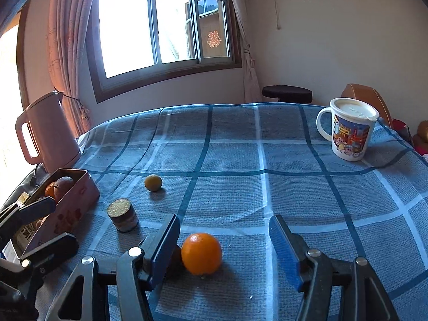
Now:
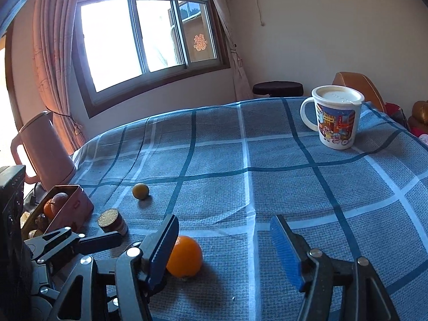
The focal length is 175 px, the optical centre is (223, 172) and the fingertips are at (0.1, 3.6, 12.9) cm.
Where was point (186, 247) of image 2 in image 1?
[204, 244]
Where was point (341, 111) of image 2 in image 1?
[357, 124]
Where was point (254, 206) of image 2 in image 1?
[271, 208]
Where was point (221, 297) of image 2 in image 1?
[238, 296]
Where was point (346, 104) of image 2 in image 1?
[362, 119]
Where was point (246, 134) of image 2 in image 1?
[262, 136]
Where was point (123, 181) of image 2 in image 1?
[132, 170]
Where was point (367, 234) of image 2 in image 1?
[373, 243]
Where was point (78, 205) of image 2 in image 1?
[84, 191]
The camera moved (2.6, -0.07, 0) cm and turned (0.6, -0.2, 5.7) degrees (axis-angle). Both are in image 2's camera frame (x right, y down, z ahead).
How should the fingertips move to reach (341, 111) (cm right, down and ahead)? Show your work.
Match in image 1: (357, 124)
Lens distortion: too large to triangulate
Depth by eye ≈ 21.3 cm
Right of the camera ≈ 18.4 cm
Down from the camera ≈ -9.5 cm
Offset = (right, down, depth) − fingertips = (18.4, -9.5, 21.3) − (0.1, 3.6, 12.9) = (18.3, -13.1, 8.4) cm
Between the fingers? no
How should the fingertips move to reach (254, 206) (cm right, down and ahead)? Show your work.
Match in image 1: (271, 208)
Lens distortion: too large to triangulate
Depth by eye ≈ 19.5 cm
Right of the camera = (x − centre x) × depth / focal length = (254 − 223) × 19.5 / 175 = 3.5 cm
Down from the camera = (y − centre y) × depth / focal length = (206 − 172) × 19.5 / 175 = 3.8 cm
Offset = (right, down, depth) − fingertips = (3.5, 3.8, 19.5) − (0.1, 3.6, 12.9) = (3.4, 0.2, 6.6) cm
Between the fingers? no
